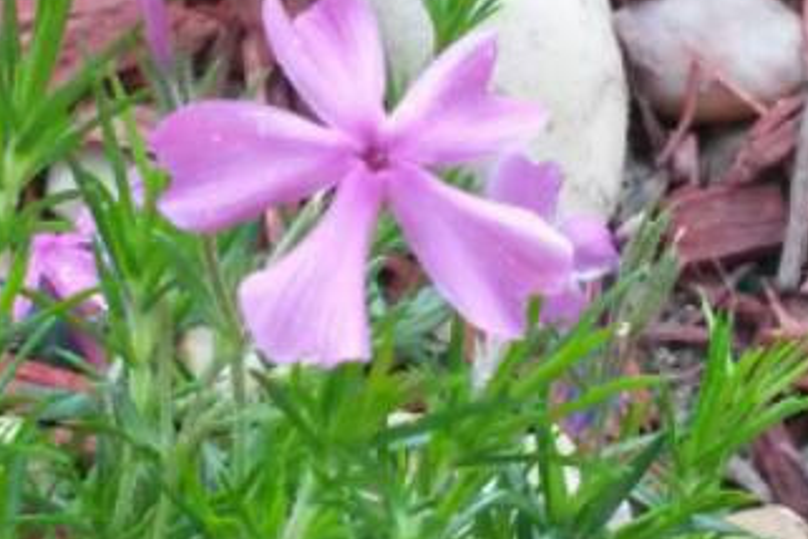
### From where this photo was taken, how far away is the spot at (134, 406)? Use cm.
21.7

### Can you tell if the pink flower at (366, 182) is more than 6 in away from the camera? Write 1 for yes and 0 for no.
1

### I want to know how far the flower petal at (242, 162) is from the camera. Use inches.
7.7

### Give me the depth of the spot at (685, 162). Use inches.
13.6

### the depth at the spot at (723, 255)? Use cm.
34.0

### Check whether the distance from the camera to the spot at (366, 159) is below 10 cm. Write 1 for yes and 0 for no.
0

